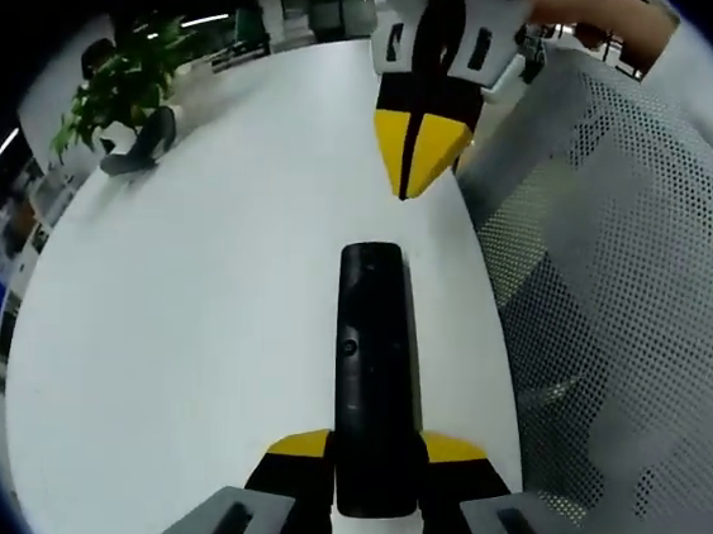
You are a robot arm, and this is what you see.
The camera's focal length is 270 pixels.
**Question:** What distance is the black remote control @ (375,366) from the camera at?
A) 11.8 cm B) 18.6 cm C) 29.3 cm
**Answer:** A

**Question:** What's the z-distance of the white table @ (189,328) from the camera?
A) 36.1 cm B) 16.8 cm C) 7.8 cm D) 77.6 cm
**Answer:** B

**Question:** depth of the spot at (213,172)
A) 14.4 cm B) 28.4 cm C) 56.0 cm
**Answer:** B

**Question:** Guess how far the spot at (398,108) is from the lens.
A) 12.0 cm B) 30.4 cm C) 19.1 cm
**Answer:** A

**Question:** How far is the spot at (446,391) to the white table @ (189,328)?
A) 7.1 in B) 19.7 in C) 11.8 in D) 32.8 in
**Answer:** A

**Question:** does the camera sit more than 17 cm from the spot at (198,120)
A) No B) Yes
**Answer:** B

